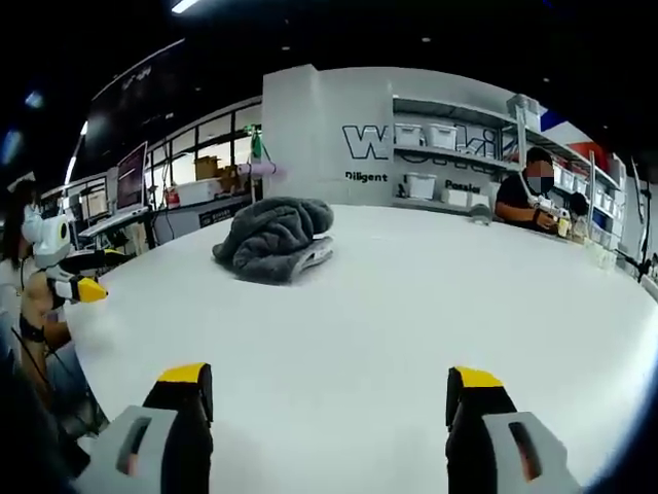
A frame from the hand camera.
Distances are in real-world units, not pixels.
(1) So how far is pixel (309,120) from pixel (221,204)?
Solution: About 1.50 m.
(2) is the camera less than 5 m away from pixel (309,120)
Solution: Yep.
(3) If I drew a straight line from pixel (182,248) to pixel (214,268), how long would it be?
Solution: About 0.24 m.
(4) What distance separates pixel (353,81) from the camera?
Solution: About 2.04 m.
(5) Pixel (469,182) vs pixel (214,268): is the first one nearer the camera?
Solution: Nope.
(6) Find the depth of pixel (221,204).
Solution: About 2.12 m.
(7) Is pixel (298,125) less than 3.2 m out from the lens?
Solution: Yep.
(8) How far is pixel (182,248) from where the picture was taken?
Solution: About 0.52 m.
